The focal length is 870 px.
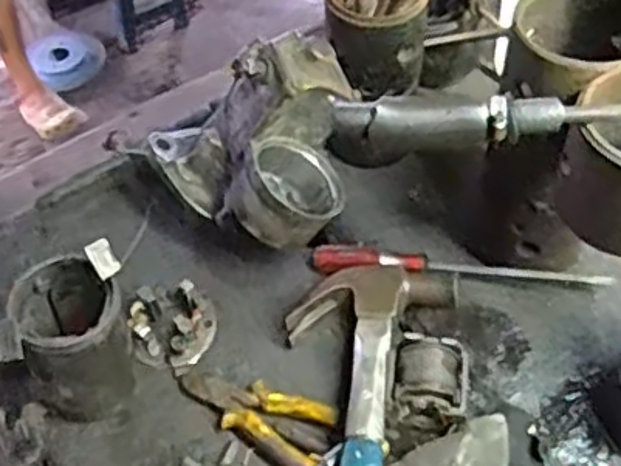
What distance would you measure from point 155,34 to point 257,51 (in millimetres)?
2178

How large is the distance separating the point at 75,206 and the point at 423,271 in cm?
32.5

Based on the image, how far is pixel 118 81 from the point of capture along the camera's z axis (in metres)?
2.762

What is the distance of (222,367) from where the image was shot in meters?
0.692

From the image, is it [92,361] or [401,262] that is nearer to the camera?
[92,361]

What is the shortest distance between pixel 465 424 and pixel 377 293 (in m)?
0.127

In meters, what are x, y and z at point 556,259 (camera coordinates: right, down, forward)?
(0.196, 0.021, 0.697)

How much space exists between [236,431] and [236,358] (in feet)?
0.223

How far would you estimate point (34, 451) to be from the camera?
0.623 m

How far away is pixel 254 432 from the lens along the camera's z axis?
644 millimetres

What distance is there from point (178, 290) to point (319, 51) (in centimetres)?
22.8

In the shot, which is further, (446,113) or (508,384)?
(508,384)

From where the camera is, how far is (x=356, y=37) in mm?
689

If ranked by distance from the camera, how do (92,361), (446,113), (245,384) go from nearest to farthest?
(446,113)
(92,361)
(245,384)

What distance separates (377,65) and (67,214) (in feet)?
1.025

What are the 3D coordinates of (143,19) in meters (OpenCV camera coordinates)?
(-0.543, -0.693, 2.759)

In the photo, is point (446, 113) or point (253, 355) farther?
point (253, 355)

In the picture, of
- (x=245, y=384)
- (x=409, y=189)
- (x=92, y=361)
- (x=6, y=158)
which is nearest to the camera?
(x=92, y=361)

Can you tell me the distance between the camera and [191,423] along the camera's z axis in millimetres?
663

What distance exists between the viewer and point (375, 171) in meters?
0.802

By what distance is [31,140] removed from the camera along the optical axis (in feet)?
8.019

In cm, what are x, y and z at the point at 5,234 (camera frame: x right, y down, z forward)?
(-27.4, 0.1, 77.3)

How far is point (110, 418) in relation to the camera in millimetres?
667
